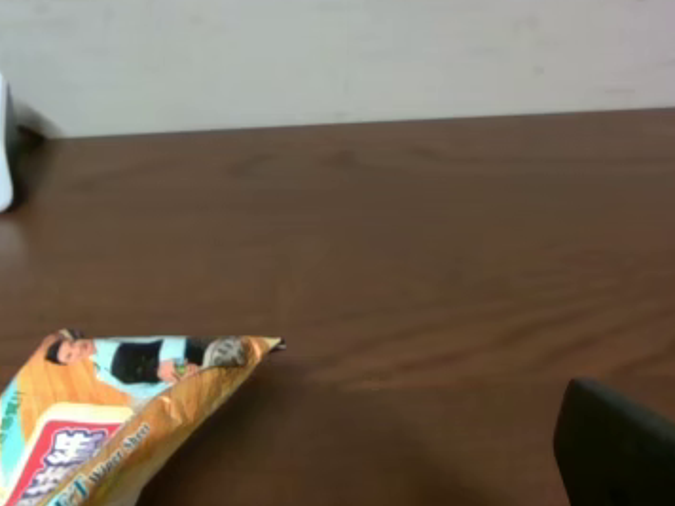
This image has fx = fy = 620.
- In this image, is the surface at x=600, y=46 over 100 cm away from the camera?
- no
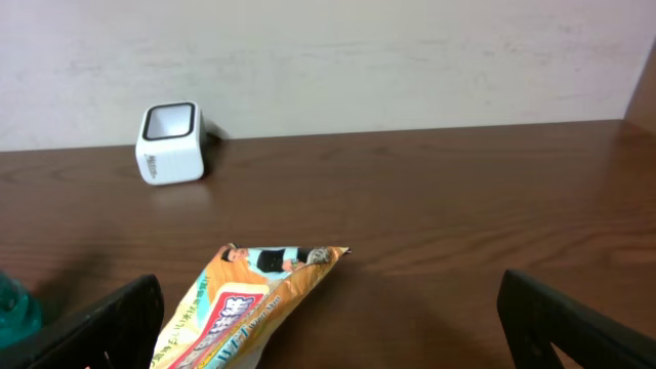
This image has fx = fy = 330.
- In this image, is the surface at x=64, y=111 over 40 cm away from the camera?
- yes
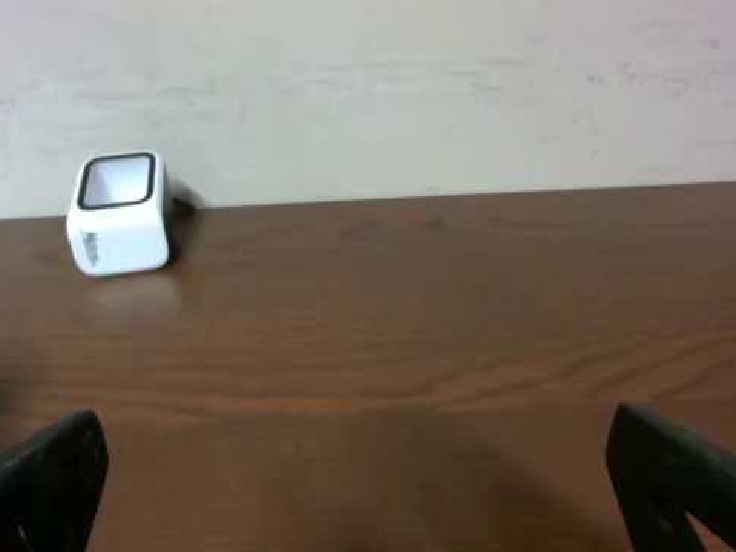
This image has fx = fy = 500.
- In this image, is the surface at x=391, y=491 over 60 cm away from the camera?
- no
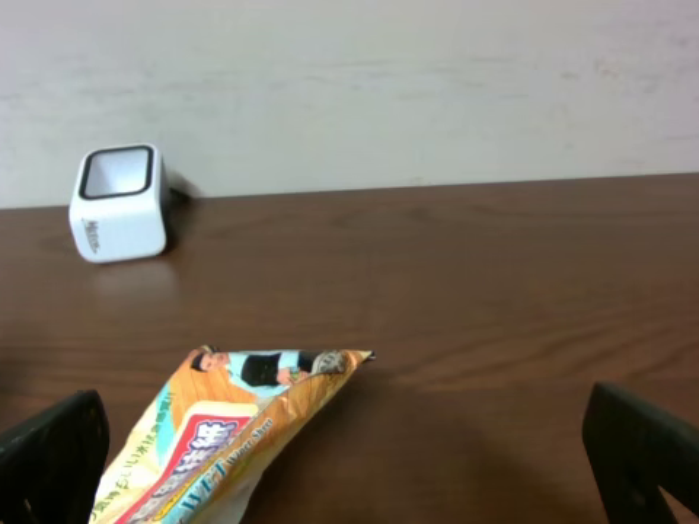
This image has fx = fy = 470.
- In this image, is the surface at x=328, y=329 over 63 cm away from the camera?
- no
